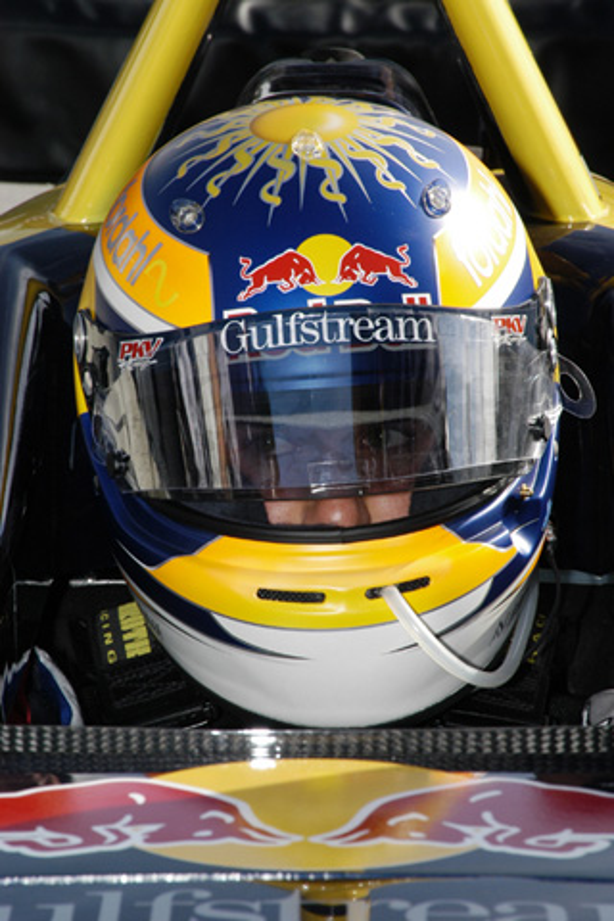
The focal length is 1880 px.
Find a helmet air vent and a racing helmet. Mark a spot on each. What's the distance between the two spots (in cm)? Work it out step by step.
Helmet air vent: pixel (292, 595), depth ≈ 93.6 cm
Racing helmet: pixel (323, 409), depth ≈ 90.7 cm
Difference in the image plane ≈ 9.3 cm
Depth difference = 93.6 - 90.7 = 2.9 cm
Straight-line distance = sqrt(difference in the image plane^2 + depth difference^2) = sqrt(9.3^2 + 2.9^2) = 9.7 cm
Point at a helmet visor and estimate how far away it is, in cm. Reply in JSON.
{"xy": [319, 401], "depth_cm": 90.6}
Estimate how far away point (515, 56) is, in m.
1.131
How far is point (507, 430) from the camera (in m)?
0.950
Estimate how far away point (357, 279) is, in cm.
92.9
